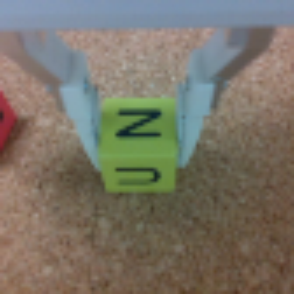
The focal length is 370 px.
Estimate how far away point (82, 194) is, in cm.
18.9
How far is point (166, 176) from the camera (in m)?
0.179
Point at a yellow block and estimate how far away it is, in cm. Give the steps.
Position in the image: (138, 148)
Opposite edges: (138, 99), (138, 190)
Size in the image = 190 - 99 = 91 px
Physical size ≈ 4.5 cm
Depth = focal length * physical size / size in the image = 370 * 4.5 / 91 = 18.3 cm
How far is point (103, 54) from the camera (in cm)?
24.4
